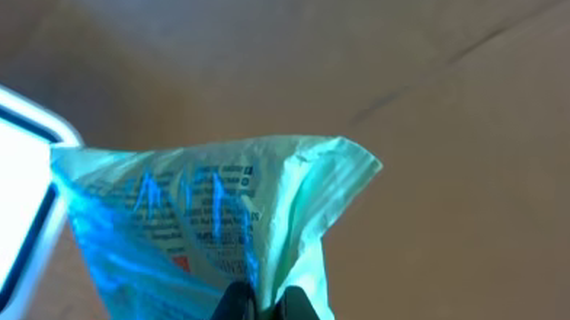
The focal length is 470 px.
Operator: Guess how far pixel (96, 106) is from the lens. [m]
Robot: Roughly 0.262m from the viewpoint.
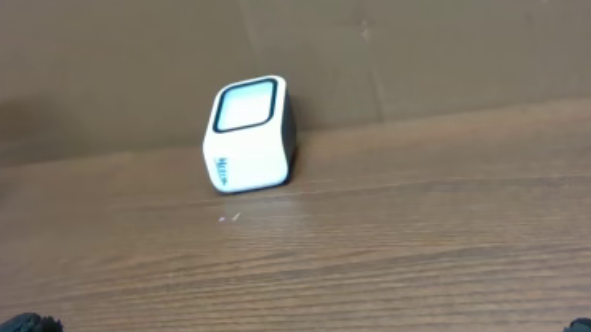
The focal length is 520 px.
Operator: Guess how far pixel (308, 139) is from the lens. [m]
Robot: Roughly 0.663m from the viewpoint.
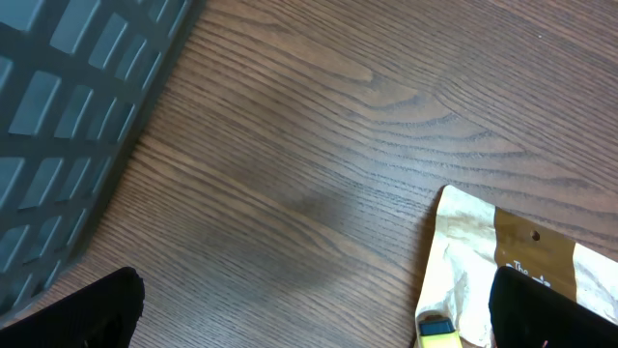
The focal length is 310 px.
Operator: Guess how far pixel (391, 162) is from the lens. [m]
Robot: Roughly 0.240m from the viewpoint.
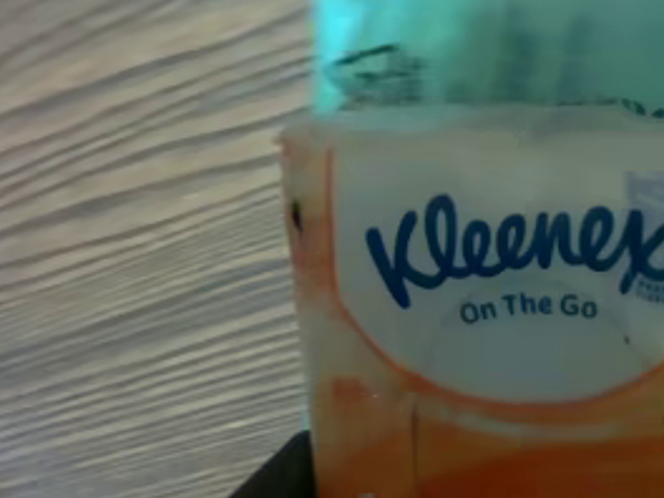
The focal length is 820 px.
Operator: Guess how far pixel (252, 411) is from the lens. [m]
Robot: Roughly 0.259m from the viewpoint.
